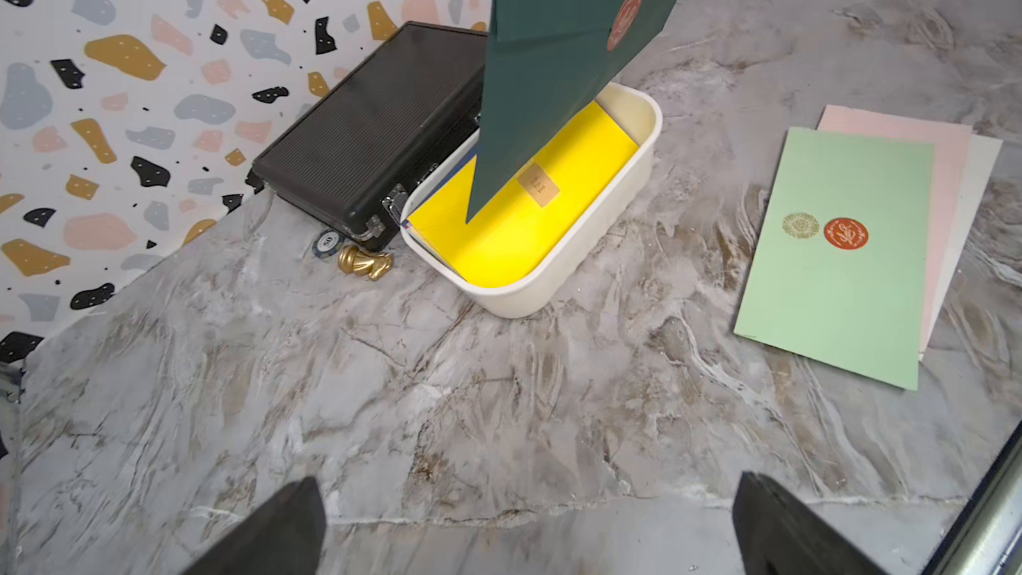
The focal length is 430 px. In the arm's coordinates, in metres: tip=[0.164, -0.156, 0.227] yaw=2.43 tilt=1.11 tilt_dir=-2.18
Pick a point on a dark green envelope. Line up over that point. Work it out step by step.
Dark green envelope: at (564, 41)
Going straight down, the gripper lands at: (602, 561)
Offset right in the picture ≈ 0.017 m, ignoring height (the point only appears left of the landing spot because of the viewpoint)
Offset up in the picture ≈ 0.161 m
Picture right, in the arm's axes = (cos(yaw), sin(yaw)) = (cos(2.43), sin(2.43)) = (-0.757, 0.653)
Picture up, in the arm's axes = (-sin(yaw), cos(yaw)) = (-0.653, -0.757)
Move = offset right × picture right + offset up × picture up = 0.017 × (-0.757, 0.653) + 0.161 × (-0.653, -0.757) = (-0.118, -0.111) m
Target = tip + move = (0.164, -0.156) + (-0.118, -0.111) = (0.046, -0.267) m
Distance to move = √((-0.118)² + (-0.111)²) = 0.162 m
Lined up to begin with (within 0.02 m)? 0.162 ≥ 0.02, so no
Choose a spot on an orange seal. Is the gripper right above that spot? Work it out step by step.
Orange seal: at (845, 233)
Going straight down, the gripper lands at: (602, 561)
Offset right in the picture ≈ 0.216 m
Offset up in the picture ≈ 0.202 m
Picture right, in the arm's axes = (cos(yaw), sin(yaw)) = (cos(2.43), sin(2.43)) = (-0.757, 0.653)
Picture up, in the arm's axes = (-sin(yaw), cos(yaw)) = (-0.653, -0.757)
Move = offset right × picture right + offset up × picture up = 0.216 × (-0.757, 0.653) + 0.202 × (-0.653, -0.757) = (-0.295, -0.012) m
Target = tip + move = (0.164, -0.156) + (-0.295, -0.012) = (-0.131, -0.168) m
Distance to move = √((-0.295)² + (-0.012)²) = 0.295 m
Lined up (within 0.02 m)? 0.295 ≥ 0.02, so no
